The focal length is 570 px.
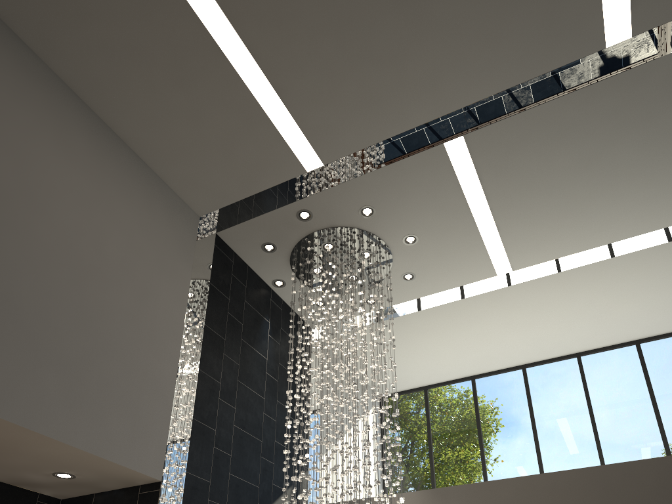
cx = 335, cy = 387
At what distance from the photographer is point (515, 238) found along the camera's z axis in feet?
22.3

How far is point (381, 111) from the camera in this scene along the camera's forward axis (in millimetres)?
5275

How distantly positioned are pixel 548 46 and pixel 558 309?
13.3 feet

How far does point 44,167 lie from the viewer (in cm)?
462

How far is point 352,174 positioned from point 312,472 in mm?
3816

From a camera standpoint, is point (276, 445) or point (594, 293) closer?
point (276, 445)

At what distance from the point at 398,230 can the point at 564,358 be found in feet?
13.8

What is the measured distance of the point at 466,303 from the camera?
800 cm

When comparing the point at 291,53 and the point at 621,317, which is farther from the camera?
the point at 621,317

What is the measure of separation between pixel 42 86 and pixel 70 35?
0.47 m

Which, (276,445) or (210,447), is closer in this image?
(210,447)

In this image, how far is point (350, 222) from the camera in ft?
21.6

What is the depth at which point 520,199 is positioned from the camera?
20.5ft

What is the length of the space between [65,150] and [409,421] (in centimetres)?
695

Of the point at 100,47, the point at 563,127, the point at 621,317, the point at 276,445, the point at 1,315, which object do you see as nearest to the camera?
the point at 1,315

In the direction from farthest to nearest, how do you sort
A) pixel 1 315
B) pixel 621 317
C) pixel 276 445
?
1. pixel 621 317
2. pixel 276 445
3. pixel 1 315

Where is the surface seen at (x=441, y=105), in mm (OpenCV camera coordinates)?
(972, -2608, 5222)

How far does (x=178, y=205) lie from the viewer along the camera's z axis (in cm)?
617

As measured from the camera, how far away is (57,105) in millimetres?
4882

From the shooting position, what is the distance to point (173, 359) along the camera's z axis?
18.2 ft

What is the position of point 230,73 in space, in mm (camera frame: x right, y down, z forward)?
(-920, -2749, 4942)

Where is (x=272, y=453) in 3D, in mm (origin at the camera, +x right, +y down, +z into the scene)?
(-771, 794, 6821)

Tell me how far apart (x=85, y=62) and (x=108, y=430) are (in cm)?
317
